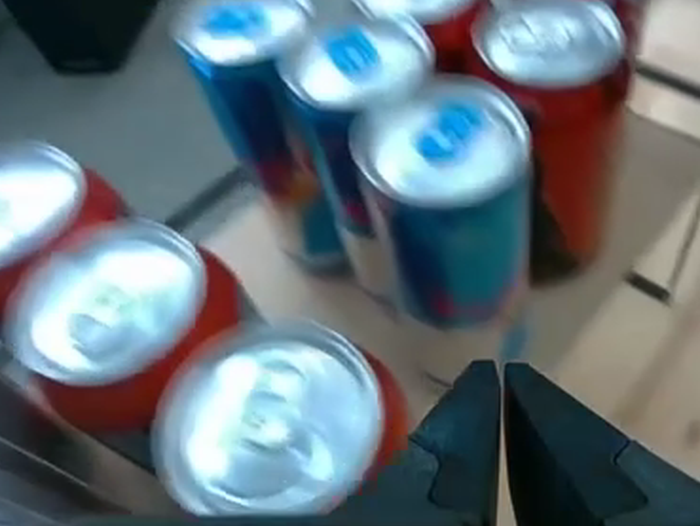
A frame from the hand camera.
At what distance from the camera does point (492,249) appear?
0.186 m

For the log: distance between point (583,149) and point (105,29)?
2.356 m

Which object, point (270,488) or point (116,12), has more distance to the camera?
point (116,12)

